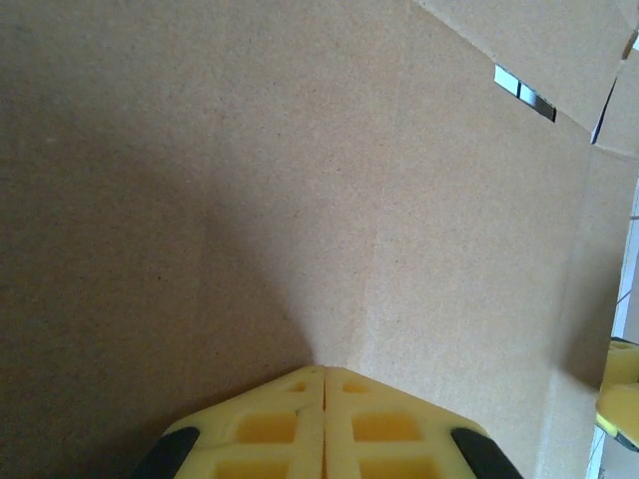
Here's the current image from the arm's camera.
I'm trying to figure out if point (134, 448) or point (319, 218) is closer to the camera. Which?
point (134, 448)

From the camera's point of view, is point (347, 256) more than 0.07m away? True or false?
true

Find the distance between point (489, 113) and the camera.
0.133m

Looking at this photo, what's the depth of point (327, 29)?
0.087m

Give me the range from the camera to point (388, 280).
0.112m

Work out how far point (499, 299) is from the camera's viewpoint.
0.157m

